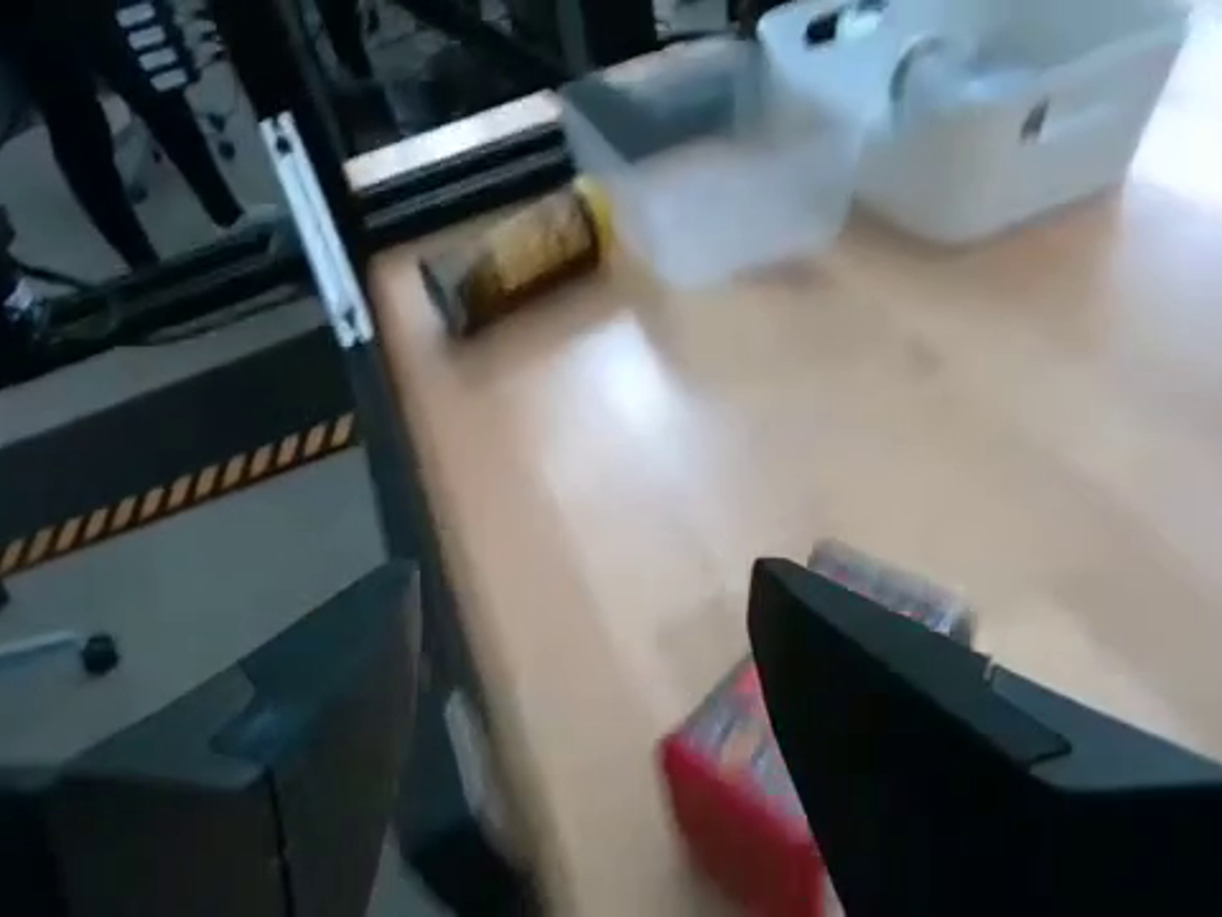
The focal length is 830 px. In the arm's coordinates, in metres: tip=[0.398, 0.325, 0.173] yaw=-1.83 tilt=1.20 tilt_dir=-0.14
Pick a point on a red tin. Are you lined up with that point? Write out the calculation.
Red tin: at (739, 765)
Going straight down, the gripper lands: below the picture
Error right in the picture ~ 0.012 m
Error up in the picture ~ 0.027 m
Picture right, in the arm's axes = (cos(yaw), sin(yaw)) = (cos(-1.83), sin(-1.83)) = (-0.256, -0.967)
Picture up, in the arm's axes = (-sin(yaw), cos(yaw)) = (0.967, -0.256)
Move = error right * picture right + error up * picture up = 0.012 * (-0.256, -0.967) + 0.027 * (0.967, -0.256) = (0.023, -0.019) m
New position = tip + move = (0.398, 0.325) + (0.023, -0.019) = (0.421, 0.306) m
Length of the move = sqrt(0.023**2 + (-0.019)**2) = 0.030 m
Lined up (within 0.02 m)? 0.030 >= 0.02, so no
